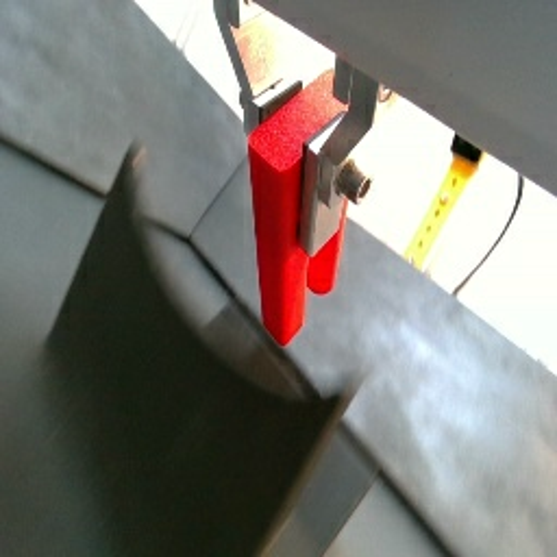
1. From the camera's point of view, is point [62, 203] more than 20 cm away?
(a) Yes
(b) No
(a) Yes
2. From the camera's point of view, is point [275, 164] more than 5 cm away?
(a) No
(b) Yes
(b) Yes
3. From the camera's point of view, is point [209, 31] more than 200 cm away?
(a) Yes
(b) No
(b) No
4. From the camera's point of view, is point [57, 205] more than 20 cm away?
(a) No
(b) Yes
(b) Yes
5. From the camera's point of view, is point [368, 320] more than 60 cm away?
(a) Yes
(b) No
(b) No
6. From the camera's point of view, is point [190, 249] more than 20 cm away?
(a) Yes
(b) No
(a) Yes
